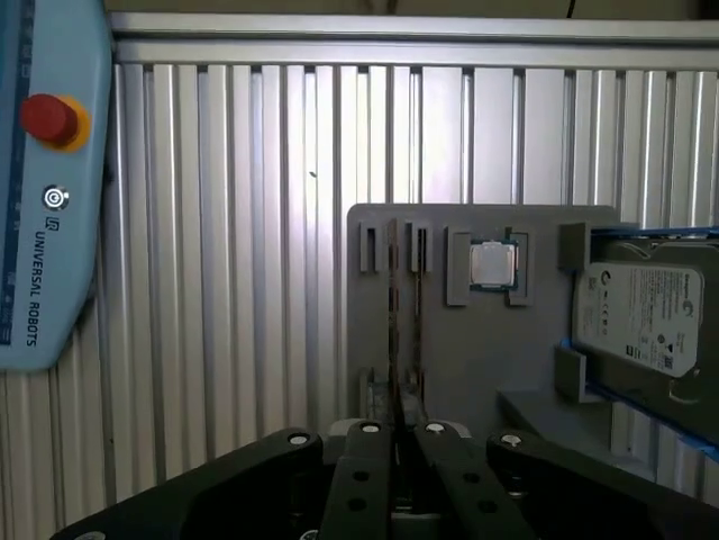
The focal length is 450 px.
Seen from the camera, the spot at pixel (418, 522) lies at a depth of 0.083 meters.
The estimated depth of the grey holder plate located at (483, 372) from the camera is 0.340 meters.
The camera is separated from the processor chip located at (491, 264) by 0.327 meters.
The z-distance from the camera to the blue teach pendant located at (45, 181) is 0.295 meters.
